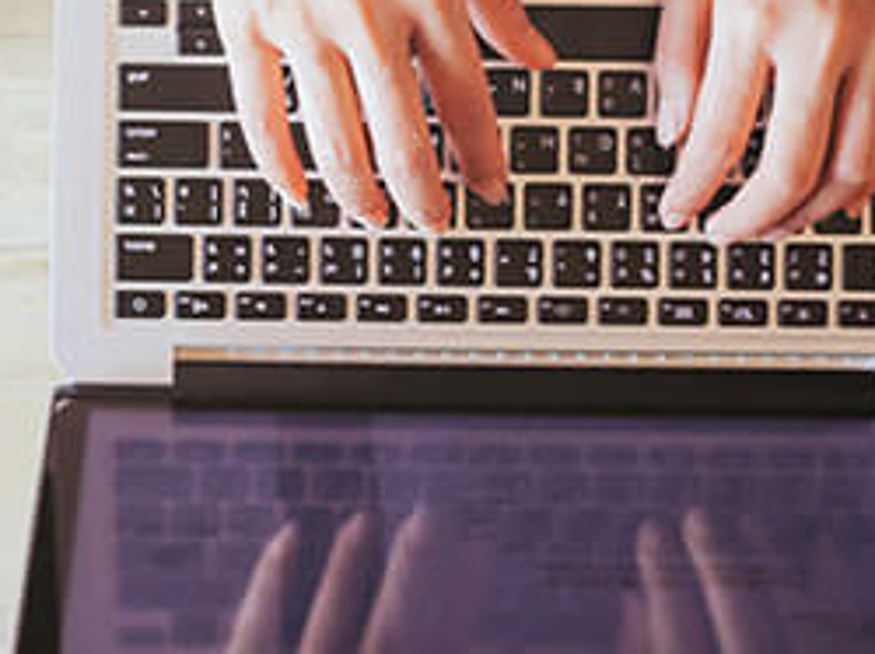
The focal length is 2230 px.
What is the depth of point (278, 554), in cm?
66.6
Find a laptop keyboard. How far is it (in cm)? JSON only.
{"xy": [512, 243], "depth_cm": 70.5}
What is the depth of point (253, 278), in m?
0.701
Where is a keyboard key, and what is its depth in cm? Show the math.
Location: (173, 89)
Edges: (117, 85), (229, 92)
Span in pixels = sqrt((229 - 117)**2 + (92 - 85)**2) = 112 px
Physical span ~ 3.5 cm
Depth = focal length * physical span / span in pixels = 2230 * 3.5 / 112 = 69.7 cm
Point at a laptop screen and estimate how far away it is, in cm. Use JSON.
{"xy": [561, 575], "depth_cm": 66.5}
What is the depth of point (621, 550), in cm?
67.5
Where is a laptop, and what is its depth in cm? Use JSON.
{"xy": [537, 337], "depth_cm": 70.3}
